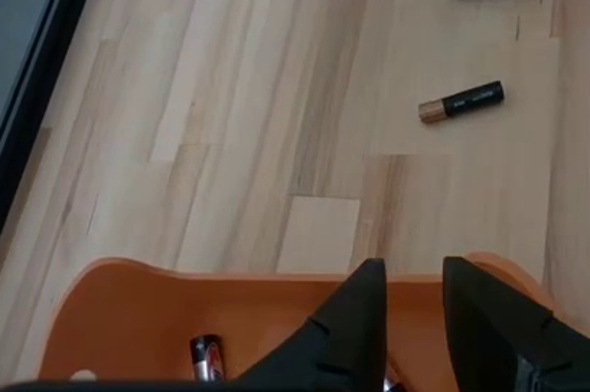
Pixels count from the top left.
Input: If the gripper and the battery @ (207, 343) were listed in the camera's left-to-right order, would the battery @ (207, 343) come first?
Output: yes
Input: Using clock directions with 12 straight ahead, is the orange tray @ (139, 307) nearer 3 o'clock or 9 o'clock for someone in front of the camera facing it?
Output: 3 o'clock
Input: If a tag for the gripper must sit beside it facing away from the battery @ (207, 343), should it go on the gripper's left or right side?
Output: right
